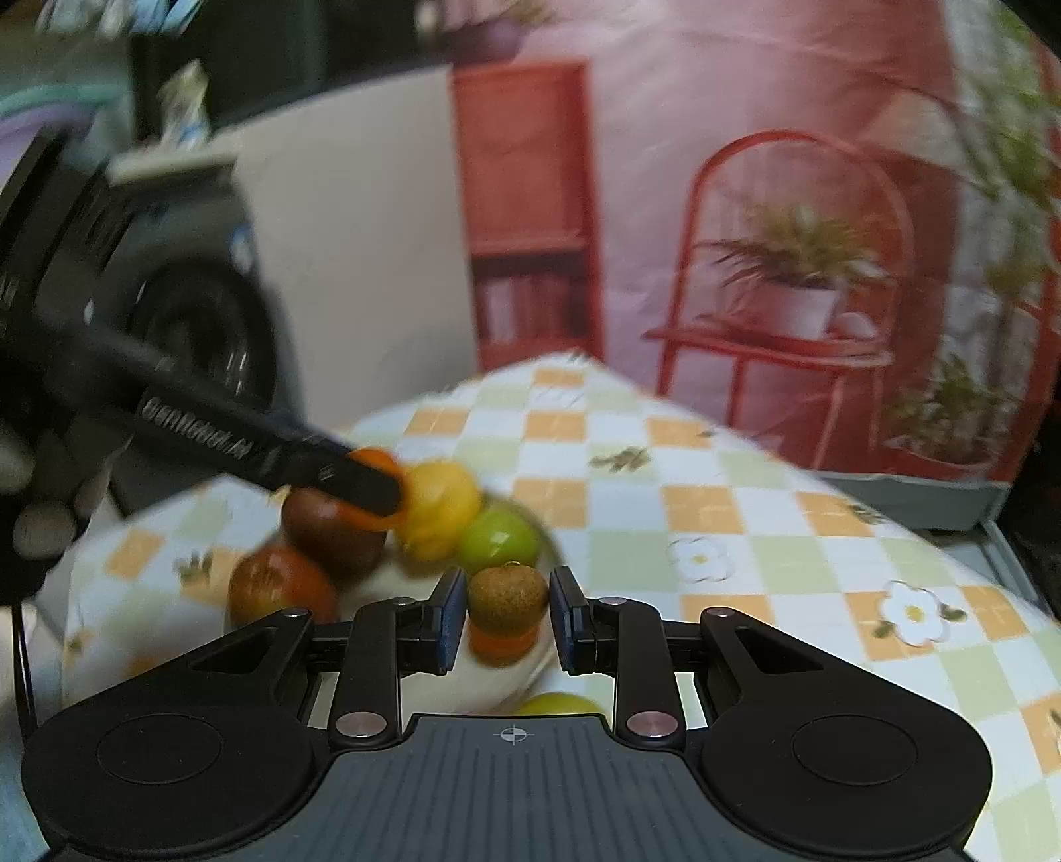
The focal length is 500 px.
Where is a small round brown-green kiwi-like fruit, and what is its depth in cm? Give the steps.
Pixel: (506, 597)
Opposite edges: (507, 564), (507, 636)
Size in the image = 636 - 564 = 72 px
Actual size ≈ 2.1 cm
Distance from the camera = focal length × actual size / size in the image = 500 × 2.1 / 72 = 14.6 cm
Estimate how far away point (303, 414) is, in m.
1.332
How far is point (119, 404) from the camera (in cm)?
10.3
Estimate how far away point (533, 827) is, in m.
0.041
